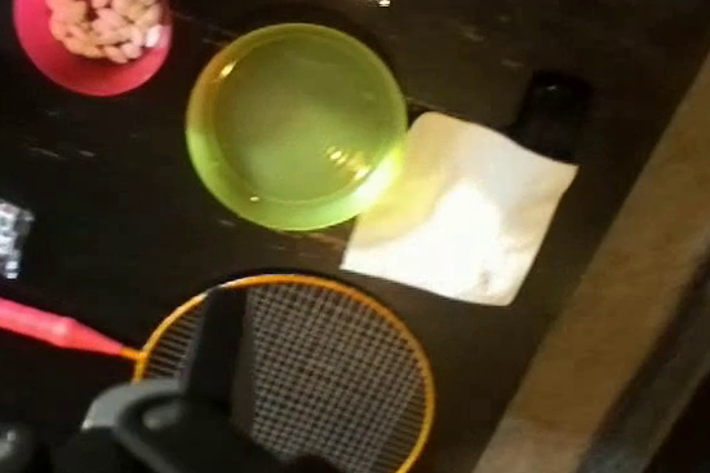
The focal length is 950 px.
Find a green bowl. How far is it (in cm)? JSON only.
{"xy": [297, 127], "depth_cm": 82.1}
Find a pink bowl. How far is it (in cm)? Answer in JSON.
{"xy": [35, 17], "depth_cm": 75.5}
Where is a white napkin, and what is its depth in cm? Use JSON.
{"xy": [475, 210], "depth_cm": 85.9}
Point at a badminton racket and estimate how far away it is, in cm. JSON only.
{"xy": [327, 371], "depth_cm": 94.3}
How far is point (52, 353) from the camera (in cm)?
91.9
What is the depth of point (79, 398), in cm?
94.1
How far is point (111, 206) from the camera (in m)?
0.856
